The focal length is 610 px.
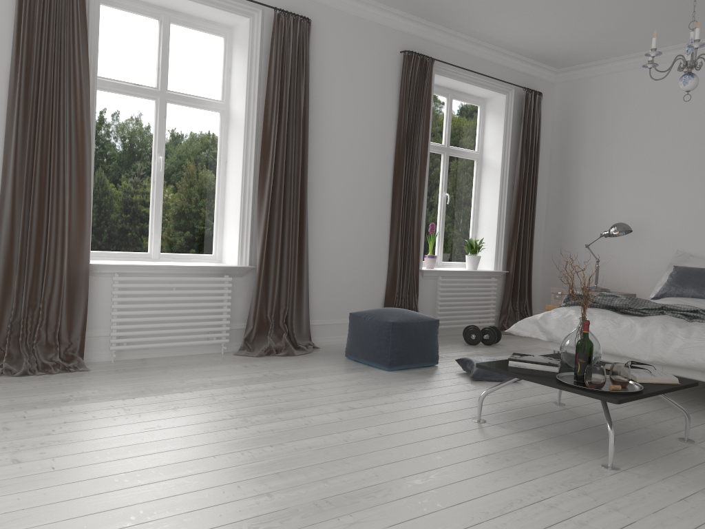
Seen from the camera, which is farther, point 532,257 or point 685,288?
point 532,257

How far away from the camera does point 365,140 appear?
18.1 feet

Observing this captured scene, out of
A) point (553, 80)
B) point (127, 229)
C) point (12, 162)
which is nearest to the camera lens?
point (12, 162)

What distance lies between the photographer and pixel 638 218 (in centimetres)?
636

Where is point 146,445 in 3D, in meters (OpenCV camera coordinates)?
(-0.90, 0.79, 2.66)

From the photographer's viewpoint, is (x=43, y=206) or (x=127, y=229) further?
(x=127, y=229)

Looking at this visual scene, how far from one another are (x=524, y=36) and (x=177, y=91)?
11.2 ft

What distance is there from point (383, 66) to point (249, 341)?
276 cm

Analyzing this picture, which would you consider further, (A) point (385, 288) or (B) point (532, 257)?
(B) point (532, 257)

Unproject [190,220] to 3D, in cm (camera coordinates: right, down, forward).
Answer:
(-131, -35, 492)

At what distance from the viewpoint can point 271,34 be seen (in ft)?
15.9

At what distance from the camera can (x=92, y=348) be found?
4.18 meters

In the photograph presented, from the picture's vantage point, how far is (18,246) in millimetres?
3766

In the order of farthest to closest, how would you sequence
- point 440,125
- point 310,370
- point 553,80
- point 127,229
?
point 553,80, point 440,125, point 127,229, point 310,370

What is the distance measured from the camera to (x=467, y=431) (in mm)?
3121

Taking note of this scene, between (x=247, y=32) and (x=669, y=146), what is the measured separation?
14.0 ft

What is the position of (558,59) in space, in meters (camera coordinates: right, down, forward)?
(2.26, -2.24, 6.69)

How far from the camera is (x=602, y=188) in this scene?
6.68 meters

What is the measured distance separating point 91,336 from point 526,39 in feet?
15.9

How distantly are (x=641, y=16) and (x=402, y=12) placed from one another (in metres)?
2.08

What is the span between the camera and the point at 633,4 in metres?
5.09

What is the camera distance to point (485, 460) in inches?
107

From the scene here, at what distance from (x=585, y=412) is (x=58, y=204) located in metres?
3.49
